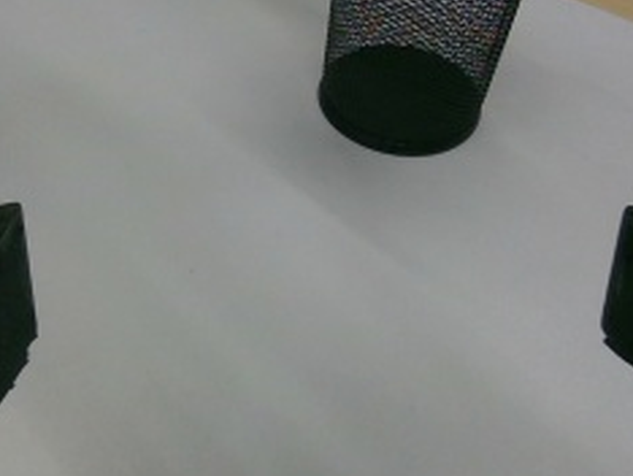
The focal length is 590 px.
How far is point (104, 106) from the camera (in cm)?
29.9
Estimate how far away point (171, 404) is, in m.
0.198
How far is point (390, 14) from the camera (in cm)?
22.9
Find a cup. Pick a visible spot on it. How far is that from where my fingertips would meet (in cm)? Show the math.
Where the fingertips would meet: at (310, 231), depth ~ 11.2 cm
Cup: at (426, 22), depth ~ 22.7 cm
Ahead = object depth - fingertip depth = 22.7 - 11.2 = 11.5 cm
Right of the fingertips ~ 5.4 cm
Down from the fingertips ~ -7.2 cm
Distance = sqrt(ahead**2 + right**2 + down**2) = sqrt(11.5**2 + 5.4**2 + (-7.2)**2) = 14.6 cm
